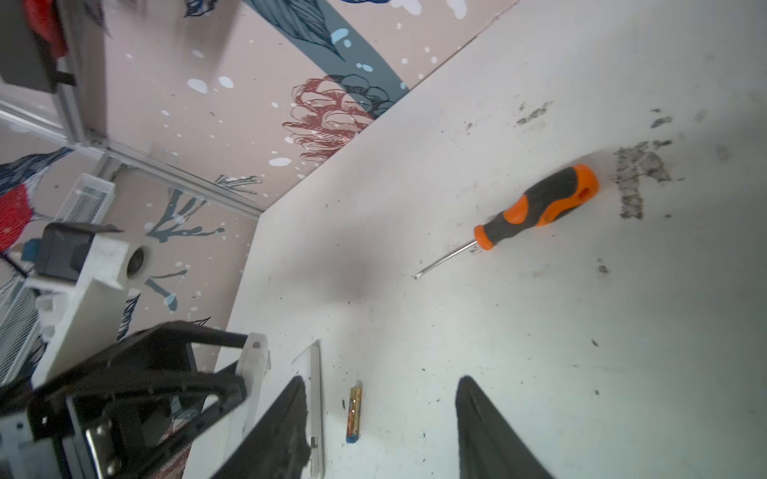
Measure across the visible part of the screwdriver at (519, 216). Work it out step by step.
Actual span ≈ 15.6 cm
Edge pixels: (414, 278), (594, 173)
Span in the image = √((594 − 414)² + (278 − 173)²) = 208 px
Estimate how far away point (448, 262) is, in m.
0.239
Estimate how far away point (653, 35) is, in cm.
17.4
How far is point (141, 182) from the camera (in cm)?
69.7
